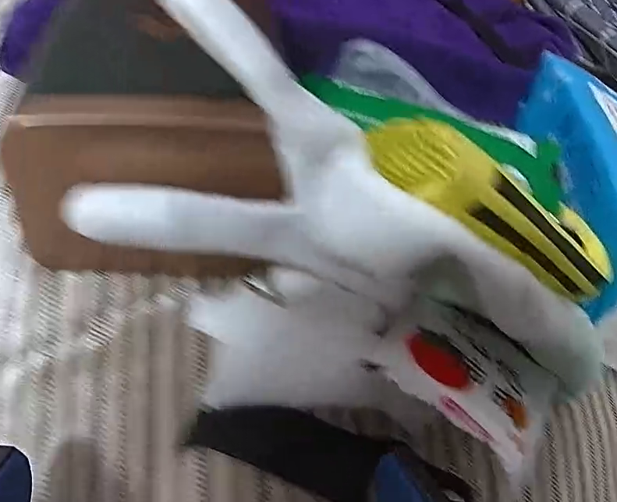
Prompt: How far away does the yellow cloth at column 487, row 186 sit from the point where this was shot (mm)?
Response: about 109 millimetres

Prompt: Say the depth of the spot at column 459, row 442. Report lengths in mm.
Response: about 147 millimetres

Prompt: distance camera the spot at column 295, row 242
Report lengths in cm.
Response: about 12.4 centimetres

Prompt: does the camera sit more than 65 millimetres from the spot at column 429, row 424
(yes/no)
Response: yes

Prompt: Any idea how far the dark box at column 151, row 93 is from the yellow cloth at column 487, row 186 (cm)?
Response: about 8.3 centimetres

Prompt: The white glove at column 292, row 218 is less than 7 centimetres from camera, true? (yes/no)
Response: no

